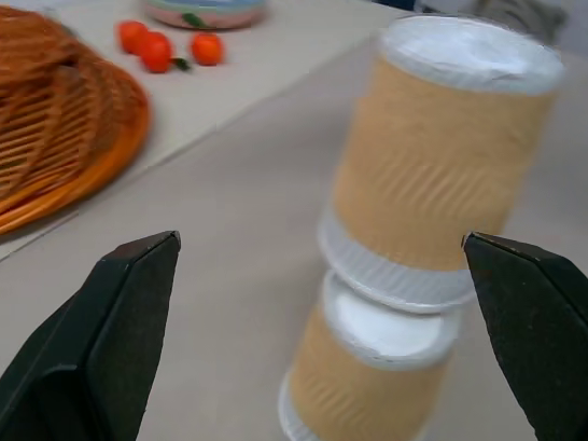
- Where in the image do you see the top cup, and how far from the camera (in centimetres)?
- (436, 165), 11.6 cm
